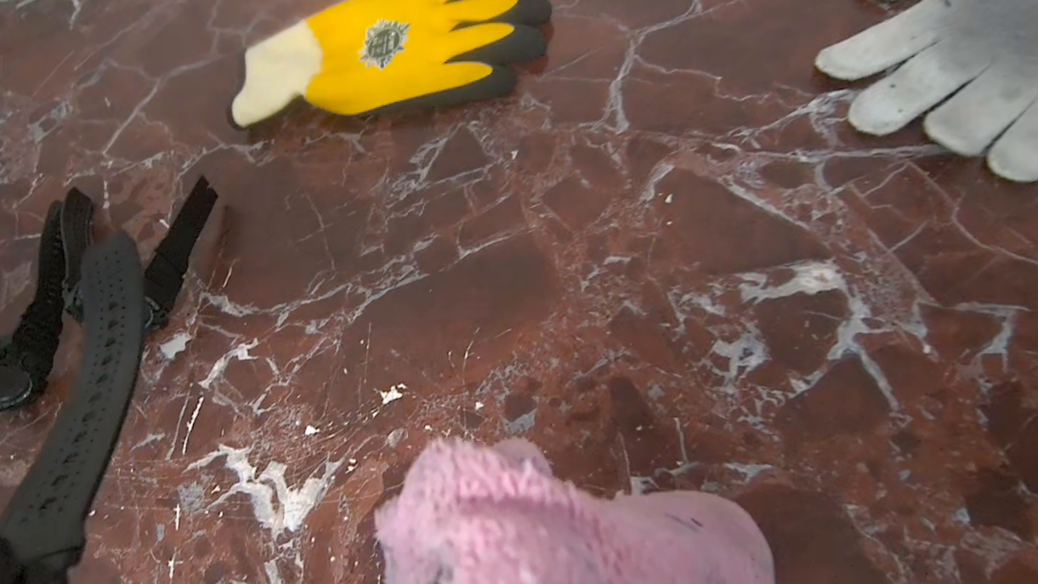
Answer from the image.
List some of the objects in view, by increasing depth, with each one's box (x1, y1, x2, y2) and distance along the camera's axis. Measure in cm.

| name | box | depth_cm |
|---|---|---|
| black watch strap | [145, 177, 218, 332] | 37.1 |
| black watch strap | [10, 202, 65, 383] | 37.2 |
| black watch strap | [60, 187, 96, 321] | 43.6 |

